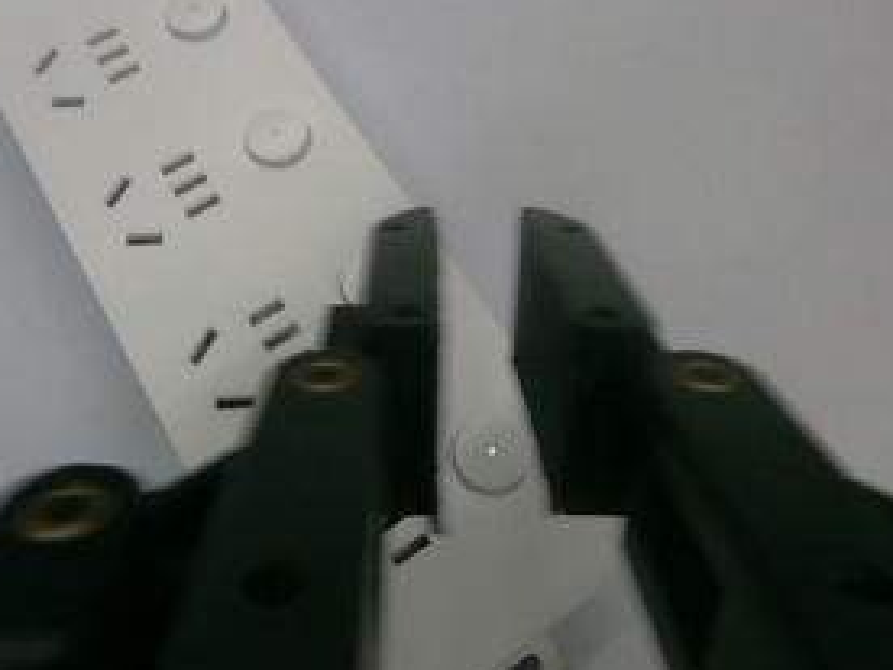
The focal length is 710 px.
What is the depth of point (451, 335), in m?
0.146
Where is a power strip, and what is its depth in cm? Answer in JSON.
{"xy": [218, 186], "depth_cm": 15.8}
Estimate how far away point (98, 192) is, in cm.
15.8
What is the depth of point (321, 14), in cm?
21.3
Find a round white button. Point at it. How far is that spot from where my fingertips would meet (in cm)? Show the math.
Where the fingertips would meet: at (458, 270), depth: about 10.8 cm
Round white button: at (276, 131), depth: about 16.2 cm
Ahead = object depth - fingertip depth = 16.2 - 10.8 = 5.4 cm
Right of the fingertips: about -3.9 cm
Down from the fingertips: about -3.5 cm
Total distance = sqrt(ahead^2 + right^2 + down^2) = sqrt(5.4^2 + (-3.9)^2 + (-3.5)^2) = 7.5 cm
